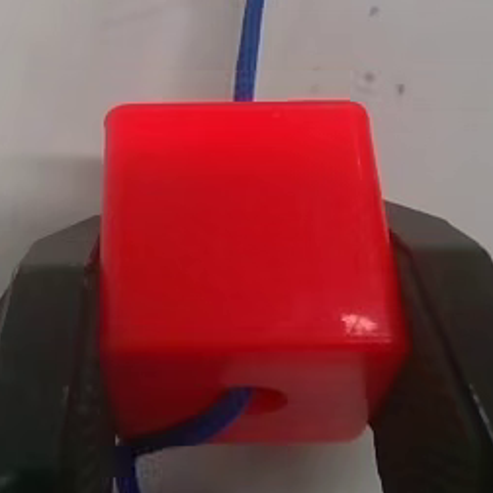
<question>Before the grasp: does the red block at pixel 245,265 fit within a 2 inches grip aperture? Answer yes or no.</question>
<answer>yes</answer>
